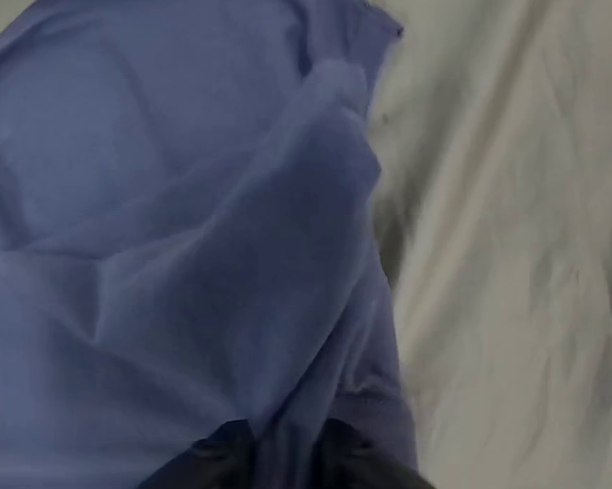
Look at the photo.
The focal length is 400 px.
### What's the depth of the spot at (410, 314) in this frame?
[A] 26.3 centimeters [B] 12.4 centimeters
B

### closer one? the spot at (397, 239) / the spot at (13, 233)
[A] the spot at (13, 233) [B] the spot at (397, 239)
B

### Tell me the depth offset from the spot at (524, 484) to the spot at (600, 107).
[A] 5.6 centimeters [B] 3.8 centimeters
B

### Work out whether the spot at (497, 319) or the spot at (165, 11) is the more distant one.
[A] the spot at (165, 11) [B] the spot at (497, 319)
A

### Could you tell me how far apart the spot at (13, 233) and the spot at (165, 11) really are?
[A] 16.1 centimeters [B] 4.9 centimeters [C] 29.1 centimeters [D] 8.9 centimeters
A

